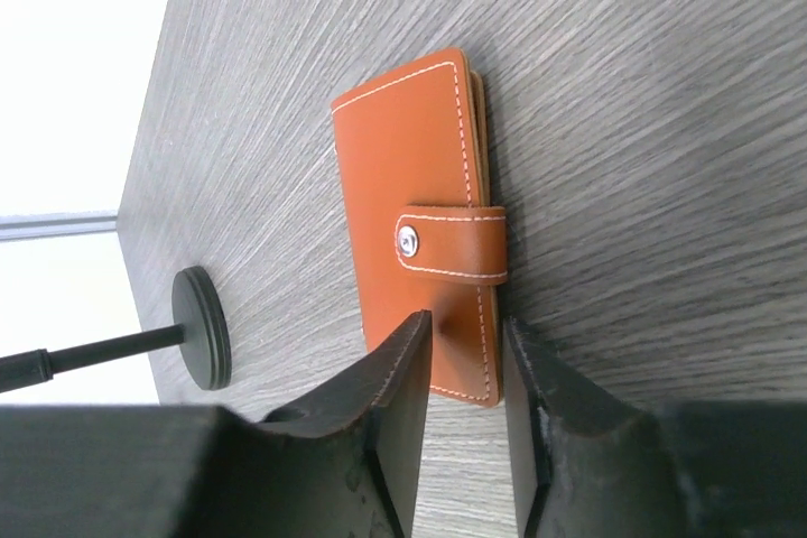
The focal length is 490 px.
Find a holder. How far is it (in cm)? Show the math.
Pixel: (420, 168)
Endpoints: (402, 66), (453, 397)
Apparent span = sqrt((453 - 402)^2 + (397 - 66)^2) = 335 px
Actual span ≈ 10.5 cm
Distance = focal length * actual span / apparent span = 490 * 10.5 / 335 = 15.4 cm
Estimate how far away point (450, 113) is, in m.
0.139
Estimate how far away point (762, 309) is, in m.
0.102
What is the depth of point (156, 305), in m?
0.595
